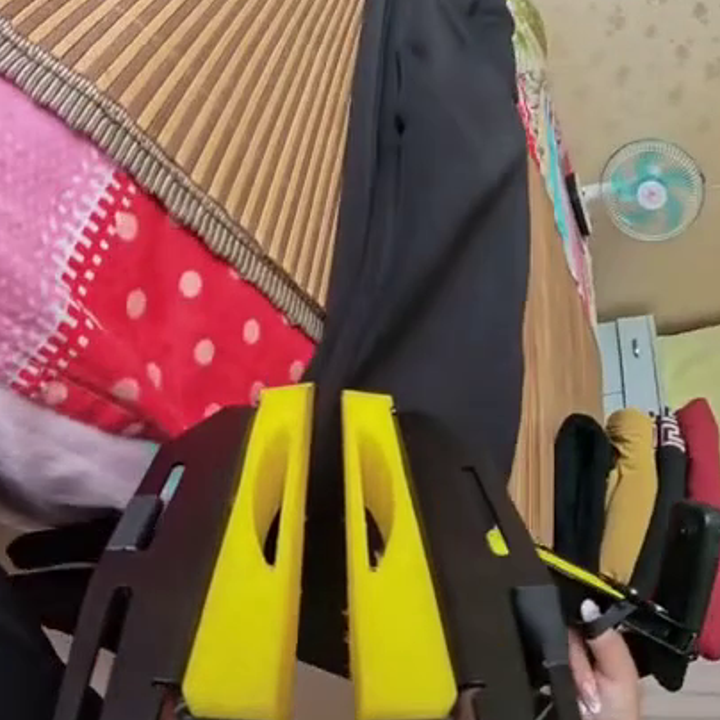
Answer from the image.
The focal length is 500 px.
Prompt: How far back from the lens is point [409, 581]? Tell me briefly.
Response: Depth: 76mm.

Prompt: Point [328, 184] and point [409, 581]: distance? Tell me briefly.
Response: 235mm

Prompt: Point [328, 184] is further than point [86, 223] by how much? Tell me briefly.
Response: Just about 125mm.

Prompt: Give me the depth of point [713, 161]. Tell me briefly.
Response: About 1765mm.

Prompt: So how far away from us is point [173, 637] in this picture? Tell me briefly.
Response: 63mm, roughly.

Prompt: Depth-wise, how much farther is point [173, 211] than point [433, 685]? Tell me briefly.
Response: Something like 108mm.

Prompt: Between point [173, 211] and point [173, 637], what's the distance? Tell me briefly.
Response: Looks like 146mm.

